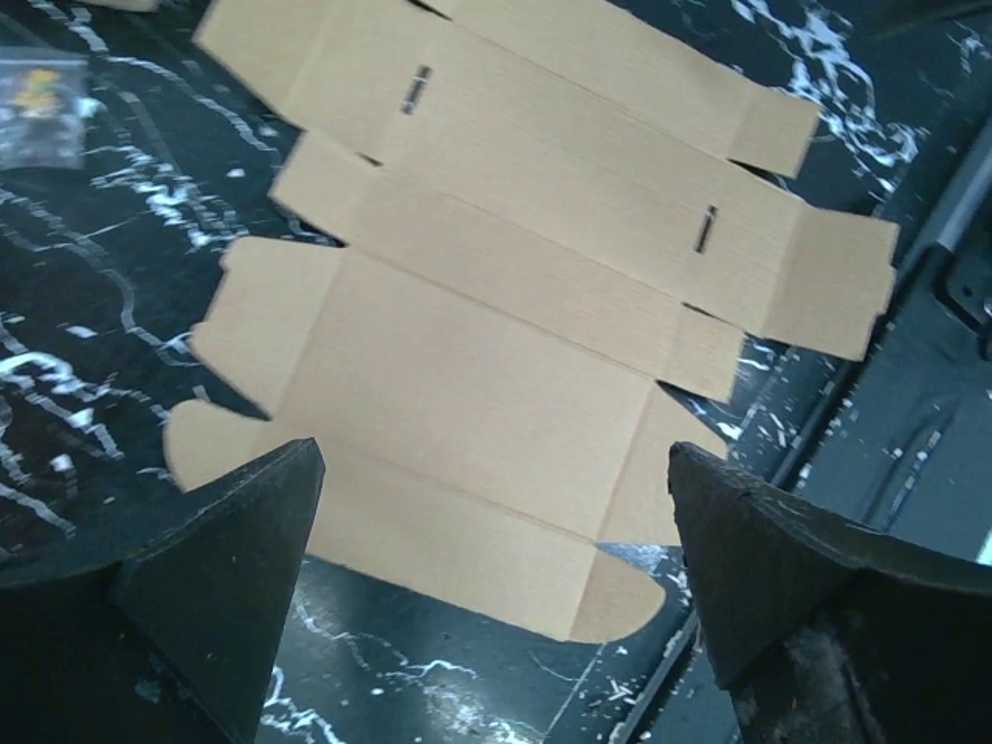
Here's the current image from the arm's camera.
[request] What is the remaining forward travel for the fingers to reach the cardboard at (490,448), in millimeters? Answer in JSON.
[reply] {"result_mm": 87}
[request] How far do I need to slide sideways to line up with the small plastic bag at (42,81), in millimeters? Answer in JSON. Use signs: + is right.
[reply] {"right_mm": -213}
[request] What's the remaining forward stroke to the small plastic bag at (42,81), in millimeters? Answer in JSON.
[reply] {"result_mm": 204}
